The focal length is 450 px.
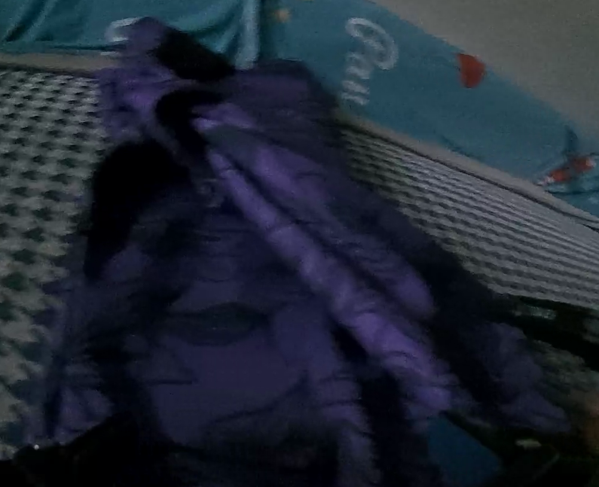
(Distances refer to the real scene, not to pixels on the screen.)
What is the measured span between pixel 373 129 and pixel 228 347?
1.429 ft

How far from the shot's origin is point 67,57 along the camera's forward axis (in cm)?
42.7

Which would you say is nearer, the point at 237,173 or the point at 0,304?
the point at 0,304

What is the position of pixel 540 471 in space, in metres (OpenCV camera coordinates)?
(0.051, 0.045, 0.074)

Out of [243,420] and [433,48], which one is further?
[433,48]

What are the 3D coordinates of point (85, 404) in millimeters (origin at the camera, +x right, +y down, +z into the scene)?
(-83, 60, 150)

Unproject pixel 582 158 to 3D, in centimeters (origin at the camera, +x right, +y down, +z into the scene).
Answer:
(54.5, -18.5, 73.1)

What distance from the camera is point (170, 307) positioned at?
21.4 cm

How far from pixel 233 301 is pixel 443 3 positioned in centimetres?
63.5

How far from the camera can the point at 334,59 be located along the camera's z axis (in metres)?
0.54

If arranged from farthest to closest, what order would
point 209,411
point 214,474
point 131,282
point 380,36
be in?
point 380,36 → point 131,282 → point 209,411 → point 214,474

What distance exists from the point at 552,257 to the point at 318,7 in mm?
429

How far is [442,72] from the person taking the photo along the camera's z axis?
0.59 m

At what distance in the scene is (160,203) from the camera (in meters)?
0.28

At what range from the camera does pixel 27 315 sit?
18.3 cm

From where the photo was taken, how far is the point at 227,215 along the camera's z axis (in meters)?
0.29

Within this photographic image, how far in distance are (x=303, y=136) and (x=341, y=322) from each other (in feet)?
0.54

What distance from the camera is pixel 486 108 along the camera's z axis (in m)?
0.63

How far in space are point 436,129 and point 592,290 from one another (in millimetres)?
313

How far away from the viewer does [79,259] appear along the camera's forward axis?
21.2 centimetres

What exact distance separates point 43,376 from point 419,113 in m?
0.58

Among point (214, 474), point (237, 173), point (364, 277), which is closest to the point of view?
point (214, 474)

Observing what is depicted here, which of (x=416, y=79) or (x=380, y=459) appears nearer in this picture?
(x=380, y=459)
